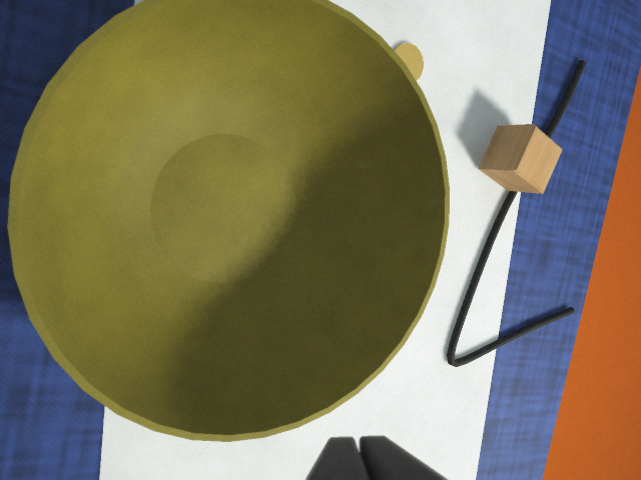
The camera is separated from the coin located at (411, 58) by 30.6 cm.
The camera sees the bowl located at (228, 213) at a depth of 26.7 cm.
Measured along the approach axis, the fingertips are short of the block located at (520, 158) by 22.1 cm.
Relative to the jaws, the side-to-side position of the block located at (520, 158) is 12.2 cm right.
